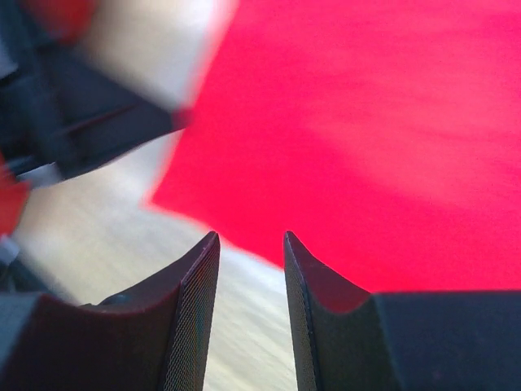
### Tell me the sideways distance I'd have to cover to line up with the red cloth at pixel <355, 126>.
right 0.067 m

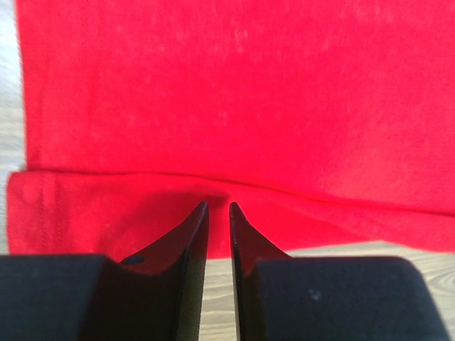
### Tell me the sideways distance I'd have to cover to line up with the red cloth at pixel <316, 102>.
right 0.058 m

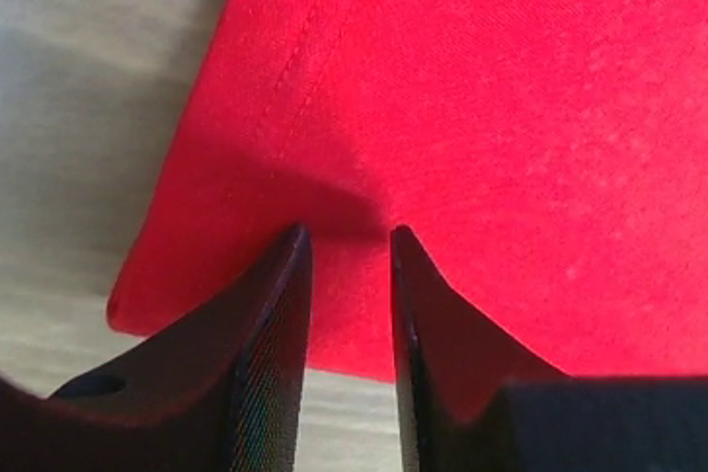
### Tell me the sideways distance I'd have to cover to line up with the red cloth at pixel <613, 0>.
right 0.054 m

